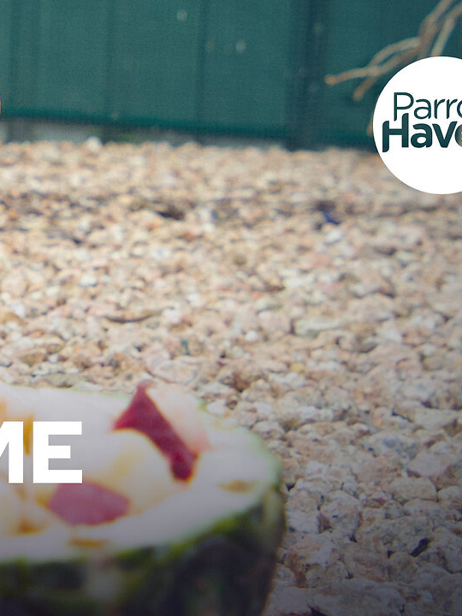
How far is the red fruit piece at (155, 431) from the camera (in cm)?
52.7
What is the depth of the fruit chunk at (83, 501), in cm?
47.7
